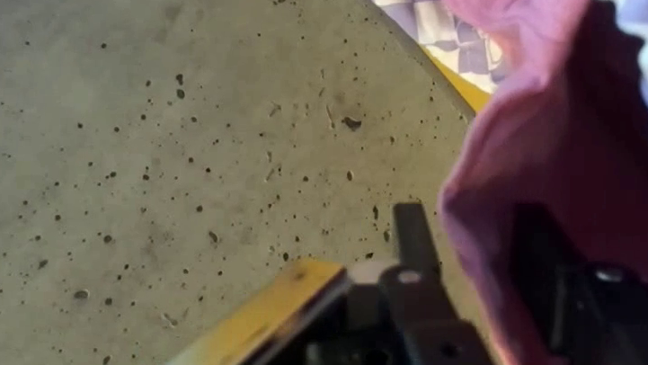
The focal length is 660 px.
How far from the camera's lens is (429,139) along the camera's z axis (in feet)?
1.227

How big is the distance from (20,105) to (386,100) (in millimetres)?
177

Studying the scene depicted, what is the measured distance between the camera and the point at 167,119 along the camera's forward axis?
29.8 centimetres

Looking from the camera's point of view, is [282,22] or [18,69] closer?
[18,69]

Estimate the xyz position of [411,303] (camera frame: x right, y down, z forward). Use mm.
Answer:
(16, 22, 119)

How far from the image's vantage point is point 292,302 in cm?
11.9

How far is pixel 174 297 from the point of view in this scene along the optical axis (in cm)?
30.6

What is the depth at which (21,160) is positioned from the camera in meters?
0.270

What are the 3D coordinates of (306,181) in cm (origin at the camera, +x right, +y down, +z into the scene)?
(-0.8, -0.1, 33.5)

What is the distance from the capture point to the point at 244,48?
0.313 m

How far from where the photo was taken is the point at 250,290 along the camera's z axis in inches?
12.76

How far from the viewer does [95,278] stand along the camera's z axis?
0.943ft

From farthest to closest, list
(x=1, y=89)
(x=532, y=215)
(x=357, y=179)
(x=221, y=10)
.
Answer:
(x=357, y=179)
(x=221, y=10)
(x=1, y=89)
(x=532, y=215)

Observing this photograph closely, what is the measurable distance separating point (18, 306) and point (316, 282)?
194 millimetres

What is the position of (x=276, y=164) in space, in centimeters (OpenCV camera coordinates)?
(-2.3, -0.9, 32.7)

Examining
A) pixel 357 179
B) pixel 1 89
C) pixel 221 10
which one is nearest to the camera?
pixel 1 89

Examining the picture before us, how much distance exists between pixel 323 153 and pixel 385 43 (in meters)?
0.069

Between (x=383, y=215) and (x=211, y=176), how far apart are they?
3.97 inches

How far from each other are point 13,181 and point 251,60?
11.5 cm

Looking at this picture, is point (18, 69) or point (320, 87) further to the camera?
point (320, 87)

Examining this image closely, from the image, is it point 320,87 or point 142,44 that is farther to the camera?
point 320,87

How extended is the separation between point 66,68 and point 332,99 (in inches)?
4.99

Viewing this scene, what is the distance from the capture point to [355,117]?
1.139 feet
